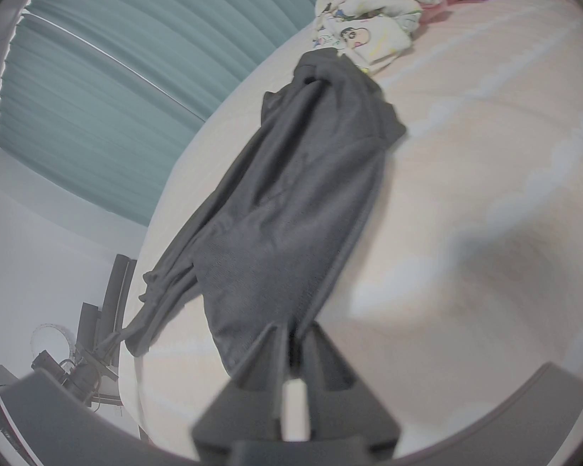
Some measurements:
Operator: What distance separates pixel <137, 253> from pixel <143, 175>?
1: 97cm
2: 172cm
Robot: 1
Operator: Am I right that pixel <248, 327> is closer to the camera than pixel <181, 103>, or not?
1: Yes
2: No
Robot: 1
Operator: Tell me which of pixel <143, 175> and pixel <413, 281> is more distant from the lens.
1: pixel <143, 175>
2: pixel <413, 281>
Robot: 1
Operator: i need the depth for pixel <137, 253>
1: 282cm
2: 183cm
3: 437cm
Robot: 2
Operator: I'm trying to tell which is farther from the camera, pixel <277, 144> or pixel <278, 278>.
1: pixel <277, 144>
2: pixel <278, 278>
Robot: 1
